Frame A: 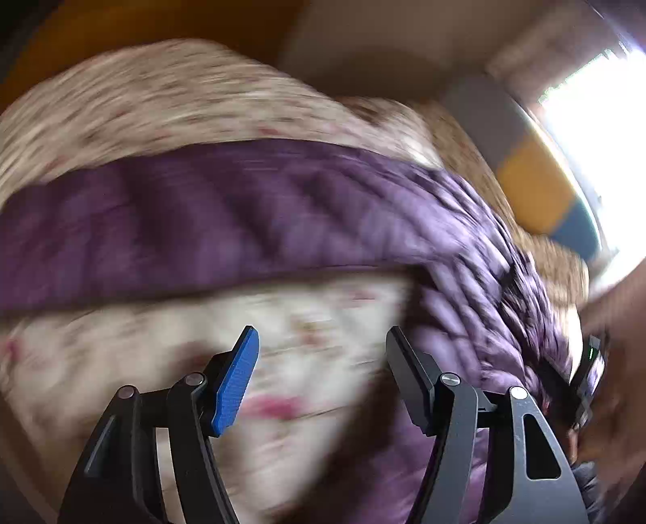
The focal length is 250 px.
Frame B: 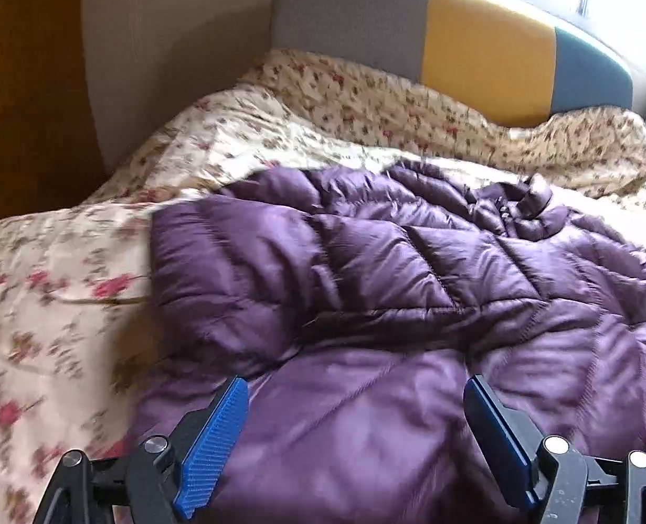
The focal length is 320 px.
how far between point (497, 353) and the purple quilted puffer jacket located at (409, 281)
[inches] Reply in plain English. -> The purple quilted puffer jacket located at (409, 281) lies at a distance from point (497, 353) of about 2.1 inches.
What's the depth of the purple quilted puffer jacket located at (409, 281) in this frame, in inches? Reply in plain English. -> As far as I can tell, the purple quilted puffer jacket located at (409, 281) is 5.6 inches from the camera.
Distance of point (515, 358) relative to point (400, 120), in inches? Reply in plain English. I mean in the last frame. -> Straight-line distance, point (400, 120) to point (515, 358): 27.1 inches.
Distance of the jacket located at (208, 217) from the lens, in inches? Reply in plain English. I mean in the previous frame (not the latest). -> The distance between the lens and the jacket located at (208, 217) is 5.1 inches.
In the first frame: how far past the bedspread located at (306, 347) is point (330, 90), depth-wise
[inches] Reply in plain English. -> Point (330, 90) is more remote from the camera than the bedspread located at (306, 347) by 39.7 inches.
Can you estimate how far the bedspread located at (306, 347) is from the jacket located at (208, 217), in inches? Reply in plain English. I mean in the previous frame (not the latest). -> The bedspread located at (306, 347) lies at a distance from the jacket located at (208, 217) of about 3.7 inches.
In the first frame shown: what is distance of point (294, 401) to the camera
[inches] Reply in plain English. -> The distance between the lens and point (294, 401) is 4.6 inches.
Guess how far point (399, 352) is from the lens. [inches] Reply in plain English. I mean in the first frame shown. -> Looking through the camera, point (399, 352) is about 3.6 inches away.
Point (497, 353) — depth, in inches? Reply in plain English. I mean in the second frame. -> The camera is separated from point (497, 353) by 5.0 inches.
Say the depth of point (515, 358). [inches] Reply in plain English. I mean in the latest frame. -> Relative to the camera, point (515, 358) sits at a depth of 4.7 inches.
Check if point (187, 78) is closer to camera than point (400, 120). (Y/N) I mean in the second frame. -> N
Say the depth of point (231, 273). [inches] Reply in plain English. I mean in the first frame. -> From where the picture was taken, point (231, 273) is about 4.8 inches away.
